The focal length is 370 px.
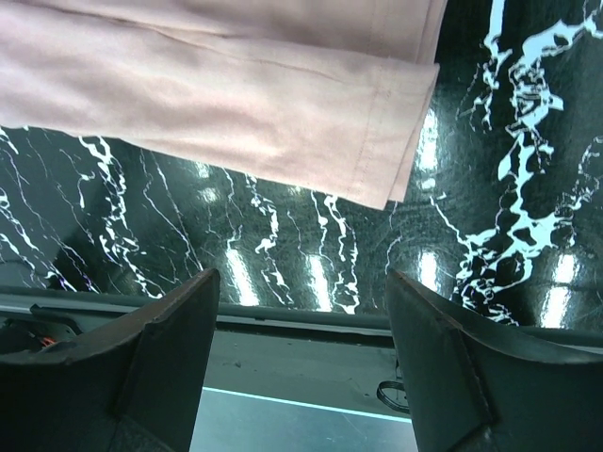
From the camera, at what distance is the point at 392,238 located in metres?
0.273

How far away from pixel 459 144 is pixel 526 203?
0.060 meters

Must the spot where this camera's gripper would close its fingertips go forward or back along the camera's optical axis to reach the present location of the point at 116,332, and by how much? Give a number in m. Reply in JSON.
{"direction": "back", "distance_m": 0.065}

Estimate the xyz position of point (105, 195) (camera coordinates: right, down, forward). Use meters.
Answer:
(-0.177, -0.031, 0.325)

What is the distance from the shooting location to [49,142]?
30.4 cm

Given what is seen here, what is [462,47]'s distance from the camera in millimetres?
190

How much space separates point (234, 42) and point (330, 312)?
0.768ft

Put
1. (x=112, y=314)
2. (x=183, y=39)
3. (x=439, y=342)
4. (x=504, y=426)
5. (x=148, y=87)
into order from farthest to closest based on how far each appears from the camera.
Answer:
1. (x=112, y=314)
2. (x=148, y=87)
3. (x=183, y=39)
4. (x=439, y=342)
5. (x=504, y=426)

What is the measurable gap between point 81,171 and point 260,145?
17.4 cm

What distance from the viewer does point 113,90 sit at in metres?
0.249

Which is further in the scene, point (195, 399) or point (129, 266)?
point (129, 266)

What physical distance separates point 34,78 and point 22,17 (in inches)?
1.53

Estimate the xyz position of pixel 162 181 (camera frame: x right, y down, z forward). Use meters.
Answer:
(-0.115, -0.039, 0.298)

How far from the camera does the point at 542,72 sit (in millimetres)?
187

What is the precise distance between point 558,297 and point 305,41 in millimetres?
248

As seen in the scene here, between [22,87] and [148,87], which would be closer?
[148,87]

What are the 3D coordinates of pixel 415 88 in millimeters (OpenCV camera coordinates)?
(54, -70, 181)

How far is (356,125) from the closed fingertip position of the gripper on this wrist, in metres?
0.113

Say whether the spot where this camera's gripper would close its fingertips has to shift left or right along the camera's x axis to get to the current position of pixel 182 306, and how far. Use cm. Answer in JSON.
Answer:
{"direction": "left", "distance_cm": 3.4}

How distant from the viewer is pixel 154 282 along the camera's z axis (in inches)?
15.14

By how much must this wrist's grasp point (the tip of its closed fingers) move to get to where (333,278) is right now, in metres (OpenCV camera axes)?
(0.025, 0.021, 0.164)

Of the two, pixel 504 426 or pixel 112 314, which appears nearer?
pixel 504 426

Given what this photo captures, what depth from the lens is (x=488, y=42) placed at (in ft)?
0.610

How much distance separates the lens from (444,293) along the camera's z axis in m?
0.292

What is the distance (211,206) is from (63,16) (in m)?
0.155

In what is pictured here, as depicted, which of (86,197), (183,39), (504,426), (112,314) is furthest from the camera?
(112,314)

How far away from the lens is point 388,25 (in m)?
0.193
